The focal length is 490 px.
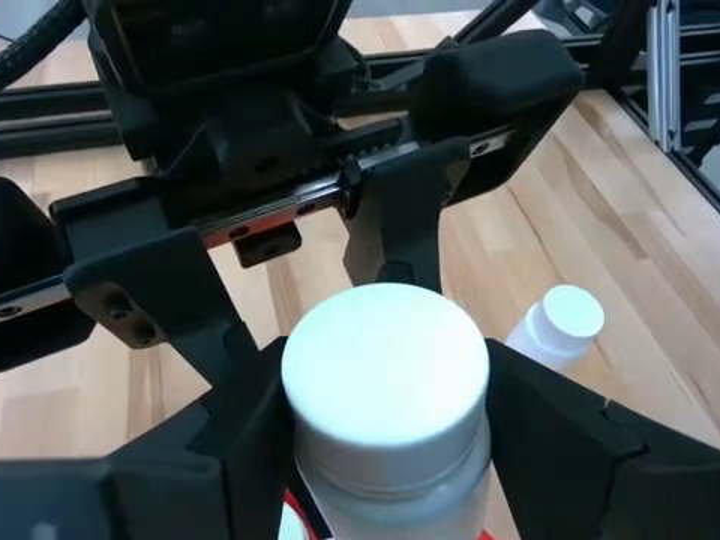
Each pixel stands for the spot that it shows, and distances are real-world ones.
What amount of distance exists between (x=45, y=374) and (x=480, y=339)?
0.316 meters

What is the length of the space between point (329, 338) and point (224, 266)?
0.293m

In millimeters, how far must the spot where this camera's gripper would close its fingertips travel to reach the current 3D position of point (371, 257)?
35

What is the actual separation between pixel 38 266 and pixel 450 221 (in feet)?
1.113

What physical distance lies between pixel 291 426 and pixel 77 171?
405 mm

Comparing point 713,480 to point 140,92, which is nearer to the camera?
point 713,480

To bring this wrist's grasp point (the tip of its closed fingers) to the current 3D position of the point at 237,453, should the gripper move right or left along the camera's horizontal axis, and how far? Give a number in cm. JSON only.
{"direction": "left", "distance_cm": 2.2}

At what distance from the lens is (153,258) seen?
0.101 meters

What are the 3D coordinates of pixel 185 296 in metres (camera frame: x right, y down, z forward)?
(-0.039, 0.006, 0.107)

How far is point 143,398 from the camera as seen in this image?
0.981 ft

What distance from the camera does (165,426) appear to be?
6.5 cm

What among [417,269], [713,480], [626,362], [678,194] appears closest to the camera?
[713,480]

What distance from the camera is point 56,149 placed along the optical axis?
16.30 inches

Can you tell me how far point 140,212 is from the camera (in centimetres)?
10.9

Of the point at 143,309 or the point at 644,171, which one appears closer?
the point at 143,309

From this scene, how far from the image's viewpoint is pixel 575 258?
0.399 meters

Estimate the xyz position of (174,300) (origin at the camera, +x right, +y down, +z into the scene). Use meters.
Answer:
(-0.041, 0.007, 0.106)

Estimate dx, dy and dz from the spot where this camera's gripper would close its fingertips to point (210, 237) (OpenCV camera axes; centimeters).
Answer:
(-4.6, -2.9, 1.9)

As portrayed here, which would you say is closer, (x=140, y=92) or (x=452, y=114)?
(x=140, y=92)

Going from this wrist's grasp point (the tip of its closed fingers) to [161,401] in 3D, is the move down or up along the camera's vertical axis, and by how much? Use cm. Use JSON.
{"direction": "down", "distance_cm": 6.2}

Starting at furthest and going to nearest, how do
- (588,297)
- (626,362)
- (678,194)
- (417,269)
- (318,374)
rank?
(678,194)
(626,362)
(588,297)
(417,269)
(318,374)

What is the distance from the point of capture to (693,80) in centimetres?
57.0

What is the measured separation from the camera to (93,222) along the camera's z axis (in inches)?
4.20

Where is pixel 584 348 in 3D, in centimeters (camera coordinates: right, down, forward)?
(13.0, 4.6, 28.6)

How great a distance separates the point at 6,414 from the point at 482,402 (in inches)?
12.58

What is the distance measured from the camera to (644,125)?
51.6cm

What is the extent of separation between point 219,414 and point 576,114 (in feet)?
1.781
